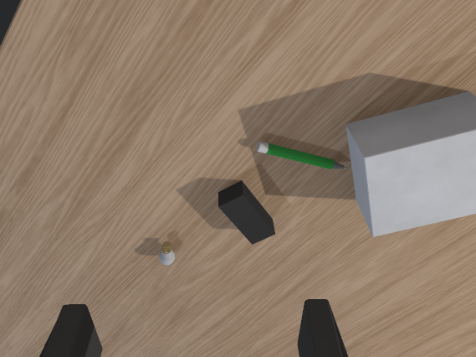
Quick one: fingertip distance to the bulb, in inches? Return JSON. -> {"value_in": 16.1}
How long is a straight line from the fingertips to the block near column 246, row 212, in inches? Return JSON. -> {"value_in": 13.5}
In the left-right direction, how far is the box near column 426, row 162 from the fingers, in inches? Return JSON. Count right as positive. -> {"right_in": 8.2}
